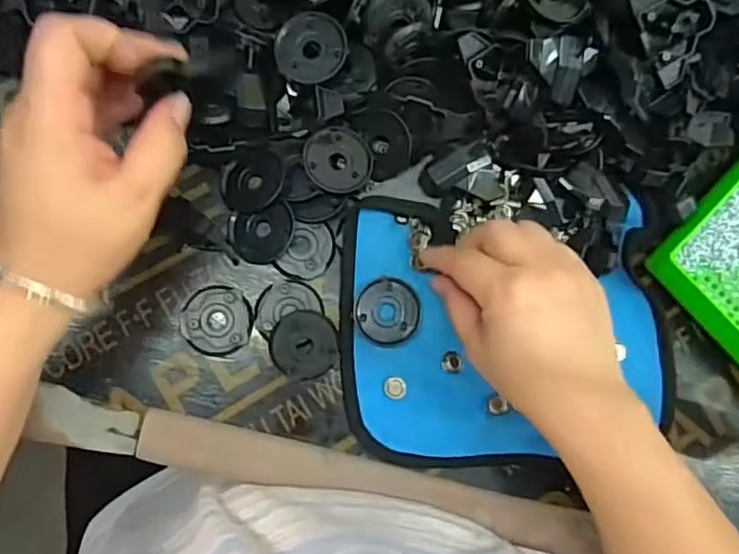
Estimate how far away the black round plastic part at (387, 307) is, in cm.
38.9
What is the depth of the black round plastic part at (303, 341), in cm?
38.3
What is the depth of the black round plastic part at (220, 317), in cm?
37.9
